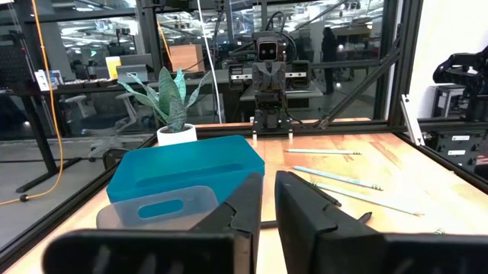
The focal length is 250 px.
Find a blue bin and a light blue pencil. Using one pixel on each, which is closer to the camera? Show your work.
Blue bin: at (212, 163), depth: about 57.2 cm
Light blue pencil: at (321, 173), depth: about 51.4 cm
Compare the depths: 51.4 < 57.2
Closer: light blue pencil
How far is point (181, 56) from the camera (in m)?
1.297
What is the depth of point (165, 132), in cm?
63.1
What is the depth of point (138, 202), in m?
0.315
